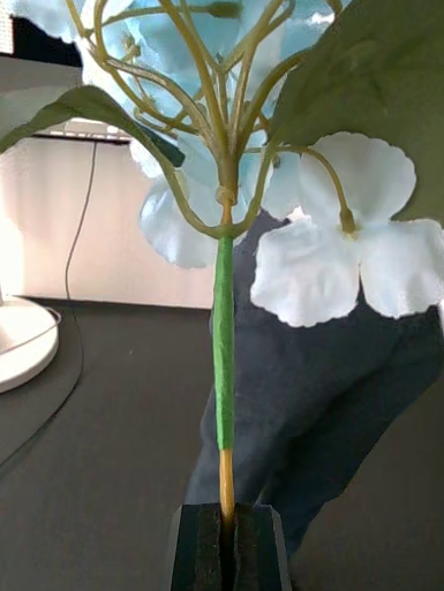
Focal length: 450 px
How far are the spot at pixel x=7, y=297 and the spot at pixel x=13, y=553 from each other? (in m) 1.07 m
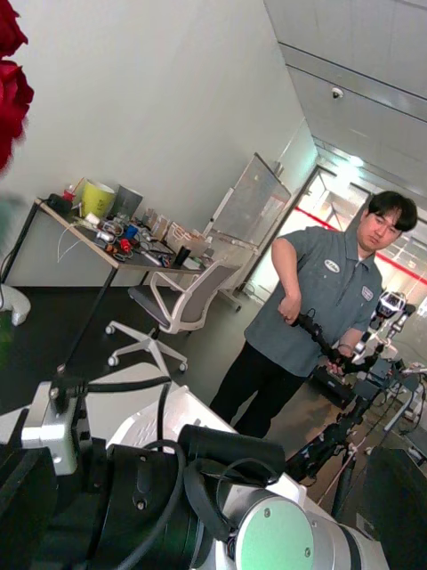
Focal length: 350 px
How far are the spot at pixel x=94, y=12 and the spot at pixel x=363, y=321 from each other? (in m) 2.07 m
